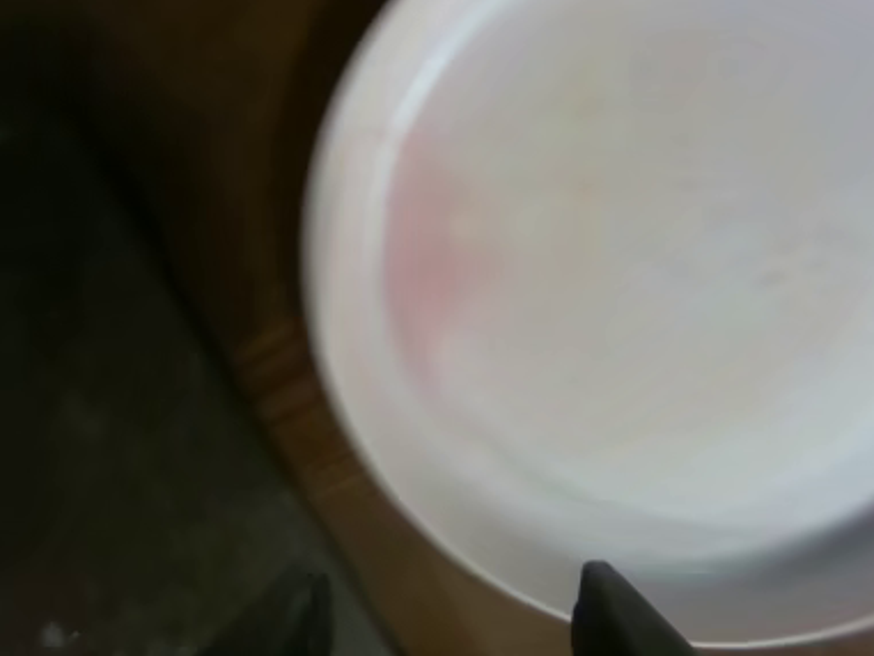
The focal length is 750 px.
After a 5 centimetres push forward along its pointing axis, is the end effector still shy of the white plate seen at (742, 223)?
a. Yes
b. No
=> a
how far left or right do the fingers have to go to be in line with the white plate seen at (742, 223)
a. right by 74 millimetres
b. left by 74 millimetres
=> a
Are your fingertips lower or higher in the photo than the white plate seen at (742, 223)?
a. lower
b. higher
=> a
